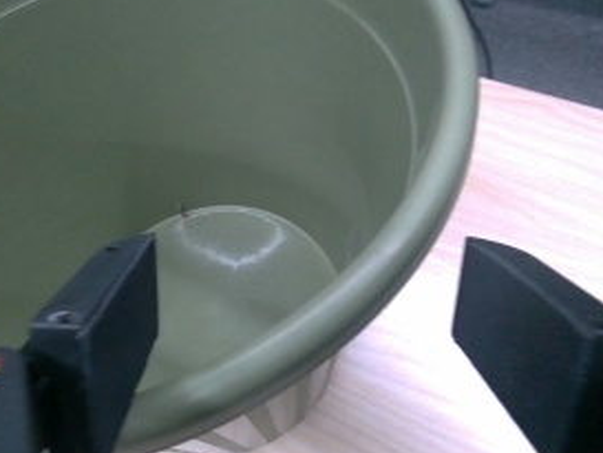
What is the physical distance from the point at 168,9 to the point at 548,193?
0.273m

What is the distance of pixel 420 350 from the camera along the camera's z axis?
28.8 centimetres

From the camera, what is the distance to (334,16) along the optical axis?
0.641ft

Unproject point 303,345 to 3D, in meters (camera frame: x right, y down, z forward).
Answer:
(0.000, 0.020, 0.080)

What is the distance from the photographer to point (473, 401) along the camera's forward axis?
272mm

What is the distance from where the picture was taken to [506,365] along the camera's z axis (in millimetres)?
88

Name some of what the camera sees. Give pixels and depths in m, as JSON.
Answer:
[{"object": "bucket", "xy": [124, 140], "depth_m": 0.231}, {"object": "bench", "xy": [555, 186], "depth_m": 0.345}]

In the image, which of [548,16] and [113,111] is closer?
[113,111]

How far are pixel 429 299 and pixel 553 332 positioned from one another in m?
0.234

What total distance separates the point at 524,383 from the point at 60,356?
0.239ft

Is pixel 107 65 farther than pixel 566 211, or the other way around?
pixel 566 211

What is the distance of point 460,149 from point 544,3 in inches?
66.71

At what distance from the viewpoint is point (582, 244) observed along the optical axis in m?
0.321

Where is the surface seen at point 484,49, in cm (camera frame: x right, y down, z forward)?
(51.4, -49.9, 140.3)

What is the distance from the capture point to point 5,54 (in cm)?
20.0

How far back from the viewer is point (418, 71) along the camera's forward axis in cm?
16.4

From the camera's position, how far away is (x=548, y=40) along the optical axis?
1435mm

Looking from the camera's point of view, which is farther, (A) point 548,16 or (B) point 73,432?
(A) point 548,16
